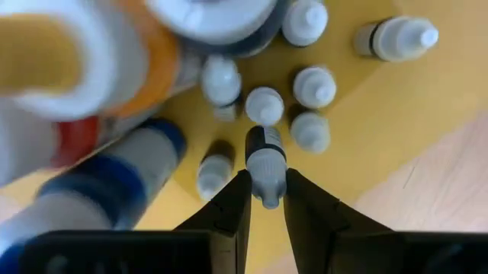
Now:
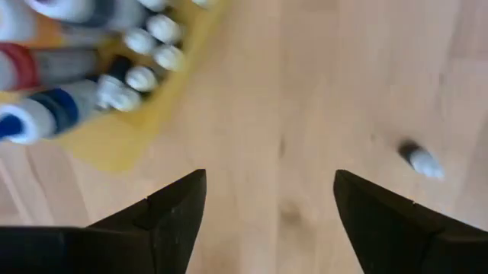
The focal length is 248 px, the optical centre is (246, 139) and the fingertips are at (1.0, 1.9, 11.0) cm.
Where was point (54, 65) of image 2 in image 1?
[118, 123]
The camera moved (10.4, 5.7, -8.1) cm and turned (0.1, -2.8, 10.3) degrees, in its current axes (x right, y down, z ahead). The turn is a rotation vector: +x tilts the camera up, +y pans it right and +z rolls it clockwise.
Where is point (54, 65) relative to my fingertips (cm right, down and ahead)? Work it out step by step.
Match in image 1: (118, 123)
Lens distortion: small
With the camera's turn undone = (118, 123) rotated by (-0.1, 2.8, -10.3) degrees = (132, 145)
Disparity in y = 145 - 65 = 80 px
Pixels from centre = 145 - 139 = 6 px
Depth = (focal length · move down - pixels from centre · move ahead) / disparity = (248 · 5.7 - 6 · (-8.1)) / 80 = (1413.6 - (-48.6)) / 80 = 1462.2 / 80 = 18.3 cm
Right of the camera ≈ -14.4 cm
Down from the camera ≈ -5.5 cm
From the fingertips = (right, down, depth) - fingertips = (-14.4, -5.5, 18.3) - (1.0, 1.9, 11.0) = (-15.4, -7.4, 7.3) cm
Would closing now pinch that exact spot? no
